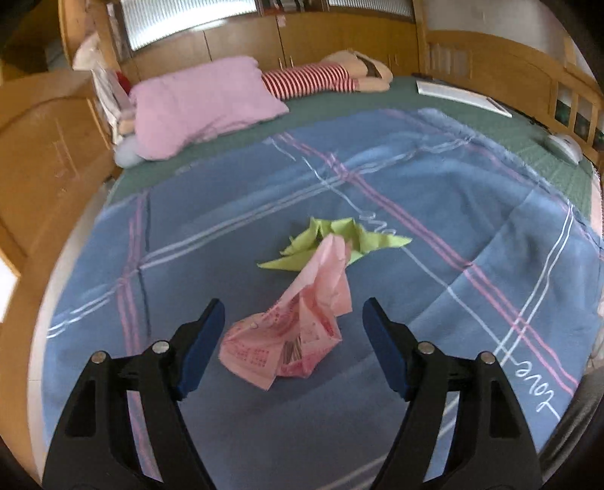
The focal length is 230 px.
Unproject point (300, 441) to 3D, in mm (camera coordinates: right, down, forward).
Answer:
(5, 143, 121)

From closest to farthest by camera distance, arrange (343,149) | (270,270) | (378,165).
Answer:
1. (270,270)
2. (378,165)
3. (343,149)

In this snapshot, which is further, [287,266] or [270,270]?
[270,270]

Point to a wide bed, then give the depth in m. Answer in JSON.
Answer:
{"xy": [377, 101], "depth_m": 0.659}

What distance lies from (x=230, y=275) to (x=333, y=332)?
0.133m

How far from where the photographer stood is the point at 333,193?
0.312 metres

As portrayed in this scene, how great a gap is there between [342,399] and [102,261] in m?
0.404

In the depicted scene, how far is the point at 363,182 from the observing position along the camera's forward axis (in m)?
0.320

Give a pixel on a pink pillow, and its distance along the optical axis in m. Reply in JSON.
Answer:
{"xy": [196, 105], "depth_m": 0.576}

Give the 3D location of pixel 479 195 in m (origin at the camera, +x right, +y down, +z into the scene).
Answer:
(0.280, -0.071, 0.262)

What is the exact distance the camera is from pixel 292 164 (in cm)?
38.9

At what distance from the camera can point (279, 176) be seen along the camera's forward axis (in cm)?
36.5

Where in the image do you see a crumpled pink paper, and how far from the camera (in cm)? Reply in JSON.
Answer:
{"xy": [294, 320], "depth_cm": 15.2}

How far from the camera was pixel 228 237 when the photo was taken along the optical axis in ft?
0.925

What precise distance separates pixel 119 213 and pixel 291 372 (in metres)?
0.484

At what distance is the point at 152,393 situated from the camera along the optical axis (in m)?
0.048

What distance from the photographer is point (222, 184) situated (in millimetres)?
380

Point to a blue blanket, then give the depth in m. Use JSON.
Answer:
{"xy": [415, 189], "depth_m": 0.293}

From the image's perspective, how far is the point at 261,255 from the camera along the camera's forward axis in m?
0.254

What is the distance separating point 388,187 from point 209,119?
1.786ft

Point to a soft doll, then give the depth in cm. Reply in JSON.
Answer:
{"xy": [328, 77], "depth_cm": 78.8}

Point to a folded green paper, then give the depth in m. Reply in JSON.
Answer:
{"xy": [356, 240], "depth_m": 0.201}

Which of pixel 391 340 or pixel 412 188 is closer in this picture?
pixel 391 340
